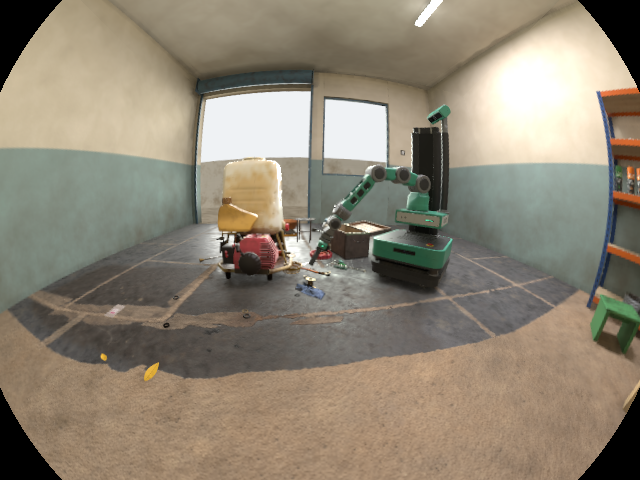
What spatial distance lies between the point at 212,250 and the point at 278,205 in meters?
0.967

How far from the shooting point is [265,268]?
3.722ft

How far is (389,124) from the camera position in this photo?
316.9 centimetres

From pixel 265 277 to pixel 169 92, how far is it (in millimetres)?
3080

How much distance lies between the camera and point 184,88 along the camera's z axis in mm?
2322

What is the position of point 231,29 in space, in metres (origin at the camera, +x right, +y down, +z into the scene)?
(-1.099, -2.615, 1.534)

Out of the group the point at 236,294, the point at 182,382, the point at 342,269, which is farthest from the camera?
the point at 342,269

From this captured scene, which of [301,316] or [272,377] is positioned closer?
[272,377]

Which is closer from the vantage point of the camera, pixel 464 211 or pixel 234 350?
pixel 234 350

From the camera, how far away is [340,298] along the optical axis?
41.48 inches

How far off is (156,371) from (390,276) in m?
1.261

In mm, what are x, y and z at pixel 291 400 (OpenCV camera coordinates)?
(-77, 433, 456)

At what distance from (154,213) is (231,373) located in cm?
268.3

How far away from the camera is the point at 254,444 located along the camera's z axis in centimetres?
30.7

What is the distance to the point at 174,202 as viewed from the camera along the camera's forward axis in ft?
8.869

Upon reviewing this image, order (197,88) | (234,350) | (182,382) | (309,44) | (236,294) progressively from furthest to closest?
(197,88)
(309,44)
(236,294)
(234,350)
(182,382)

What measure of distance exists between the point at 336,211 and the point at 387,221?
2680mm

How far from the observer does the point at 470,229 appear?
2432 millimetres

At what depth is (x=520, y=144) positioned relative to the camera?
138.8 cm

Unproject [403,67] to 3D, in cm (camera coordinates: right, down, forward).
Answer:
(133.7, -276.3, 242.5)

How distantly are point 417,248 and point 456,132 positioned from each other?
8.838 feet

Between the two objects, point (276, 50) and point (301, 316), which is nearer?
point (301, 316)

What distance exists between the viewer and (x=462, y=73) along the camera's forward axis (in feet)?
6.450
